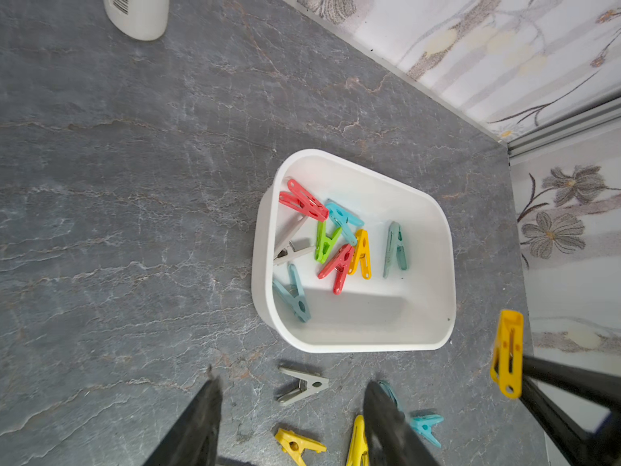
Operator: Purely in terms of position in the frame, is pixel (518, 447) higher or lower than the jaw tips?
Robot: Lower
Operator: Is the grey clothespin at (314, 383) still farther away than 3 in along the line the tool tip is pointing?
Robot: Yep
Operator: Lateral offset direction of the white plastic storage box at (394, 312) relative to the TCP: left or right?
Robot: Right
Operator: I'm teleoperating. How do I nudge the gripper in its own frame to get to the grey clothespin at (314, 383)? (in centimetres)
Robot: Right: 2.5 cm, down: 15.4 cm and forward: 11.7 cm
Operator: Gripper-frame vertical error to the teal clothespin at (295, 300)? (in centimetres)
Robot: Down: 8.4 cm
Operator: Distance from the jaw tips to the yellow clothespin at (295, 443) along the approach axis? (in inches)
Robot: 3.2 in
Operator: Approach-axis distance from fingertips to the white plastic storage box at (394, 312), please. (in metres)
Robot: 0.205 m
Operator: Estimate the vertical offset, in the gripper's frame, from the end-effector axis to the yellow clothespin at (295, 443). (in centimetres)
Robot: Down: 18.7 cm
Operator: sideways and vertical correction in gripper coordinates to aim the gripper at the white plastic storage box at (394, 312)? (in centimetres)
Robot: Right: 13.4 cm and down: 14.6 cm
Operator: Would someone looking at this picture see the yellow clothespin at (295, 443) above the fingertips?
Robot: Nope
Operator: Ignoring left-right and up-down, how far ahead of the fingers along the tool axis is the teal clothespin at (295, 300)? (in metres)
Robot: 0.150 m
